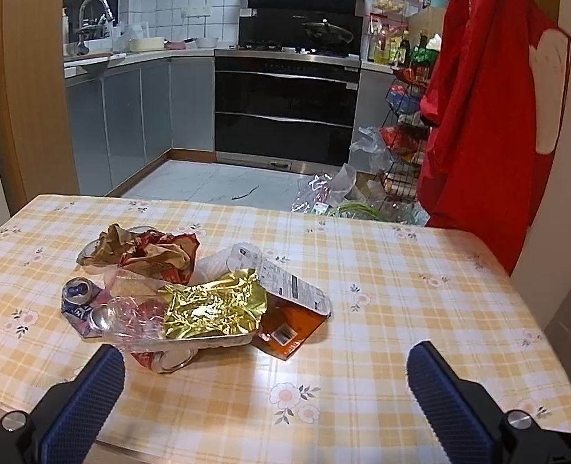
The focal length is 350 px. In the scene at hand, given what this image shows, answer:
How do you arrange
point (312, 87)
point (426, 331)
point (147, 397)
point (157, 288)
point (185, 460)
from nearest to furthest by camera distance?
point (185, 460), point (147, 397), point (157, 288), point (426, 331), point (312, 87)

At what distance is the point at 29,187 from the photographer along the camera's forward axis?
40.59 inches

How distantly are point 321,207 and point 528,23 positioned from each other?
44.01 inches

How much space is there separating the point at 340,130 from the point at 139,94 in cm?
123.5

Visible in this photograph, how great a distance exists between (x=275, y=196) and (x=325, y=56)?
2.947ft

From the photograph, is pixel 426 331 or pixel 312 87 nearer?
pixel 426 331

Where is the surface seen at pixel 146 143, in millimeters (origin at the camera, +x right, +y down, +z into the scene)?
(-850, -553, 2015)

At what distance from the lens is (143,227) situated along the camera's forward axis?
673mm

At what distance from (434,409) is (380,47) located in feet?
7.34

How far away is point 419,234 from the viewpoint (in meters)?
0.78

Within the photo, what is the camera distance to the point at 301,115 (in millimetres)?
2141

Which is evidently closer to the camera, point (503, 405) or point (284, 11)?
point (503, 405)

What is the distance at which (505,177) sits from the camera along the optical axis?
67.5cm

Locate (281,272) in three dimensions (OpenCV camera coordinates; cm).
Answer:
(-0.6, 6.4, 56.2)

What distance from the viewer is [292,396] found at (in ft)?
1.33

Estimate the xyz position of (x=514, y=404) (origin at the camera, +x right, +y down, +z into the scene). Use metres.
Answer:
(0.340, 0.244, 0.389)

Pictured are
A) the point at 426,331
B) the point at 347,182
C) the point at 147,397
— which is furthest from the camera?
the point at 347,182

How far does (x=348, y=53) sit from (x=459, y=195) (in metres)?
1.75

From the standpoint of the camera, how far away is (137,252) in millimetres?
479

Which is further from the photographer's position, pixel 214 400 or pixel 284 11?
pixel 284 11

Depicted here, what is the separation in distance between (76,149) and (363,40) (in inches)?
78.22

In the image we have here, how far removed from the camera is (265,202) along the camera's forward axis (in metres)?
1.93

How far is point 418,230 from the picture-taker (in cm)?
79.9
